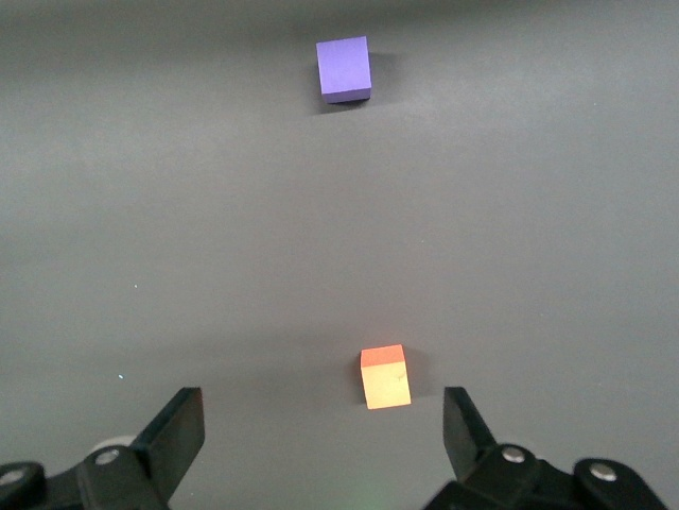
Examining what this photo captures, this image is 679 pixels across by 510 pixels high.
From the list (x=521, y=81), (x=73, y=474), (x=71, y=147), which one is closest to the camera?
(x=73, y=474)

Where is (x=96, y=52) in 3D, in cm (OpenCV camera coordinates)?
(-34.2, -28.3, 56.5)

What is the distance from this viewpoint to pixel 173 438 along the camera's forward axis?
0.126 m

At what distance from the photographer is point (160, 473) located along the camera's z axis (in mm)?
119

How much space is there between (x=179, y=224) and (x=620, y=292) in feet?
2.118

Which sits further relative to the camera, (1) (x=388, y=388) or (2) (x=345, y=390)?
(2) (x=345, y=390)

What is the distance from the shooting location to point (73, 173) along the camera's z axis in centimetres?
59.7

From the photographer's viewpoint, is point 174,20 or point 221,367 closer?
point 174,20

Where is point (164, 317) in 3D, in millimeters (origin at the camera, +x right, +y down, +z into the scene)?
(-272, 93, 629)

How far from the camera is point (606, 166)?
0.555 meters

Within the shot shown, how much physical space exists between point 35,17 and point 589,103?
29.99 inches

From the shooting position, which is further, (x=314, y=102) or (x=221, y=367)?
(x=221, y=367)

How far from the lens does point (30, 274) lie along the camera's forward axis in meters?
0.628

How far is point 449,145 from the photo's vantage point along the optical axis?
22.10 inches

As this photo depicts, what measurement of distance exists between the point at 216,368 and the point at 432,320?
0.340 metres

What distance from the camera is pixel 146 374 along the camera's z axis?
2.125 ft

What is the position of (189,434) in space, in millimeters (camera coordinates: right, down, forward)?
(-53, 61, 140)

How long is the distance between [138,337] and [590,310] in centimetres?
68.1

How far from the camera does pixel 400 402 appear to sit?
0.584 metres

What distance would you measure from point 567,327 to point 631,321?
9.2cm

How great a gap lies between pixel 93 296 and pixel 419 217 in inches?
20.03

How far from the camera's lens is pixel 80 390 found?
0.659 metres

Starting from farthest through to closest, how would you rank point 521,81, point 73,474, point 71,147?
point 71,147
point 521,81
point 73,474
